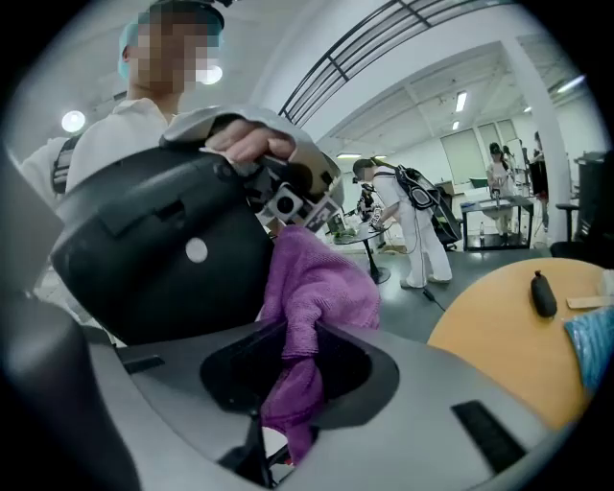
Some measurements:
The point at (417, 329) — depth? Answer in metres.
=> Approximately 0.89 m.
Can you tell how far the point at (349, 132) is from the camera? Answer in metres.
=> Approximately 2.57 m.
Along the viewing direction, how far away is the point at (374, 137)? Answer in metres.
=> Approximately 3.02 m.
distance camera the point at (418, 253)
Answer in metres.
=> Approximately 1.18 m.
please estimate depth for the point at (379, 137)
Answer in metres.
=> Approximately 3.05 m.
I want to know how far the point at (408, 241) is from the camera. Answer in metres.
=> Approximately 1.19 m.
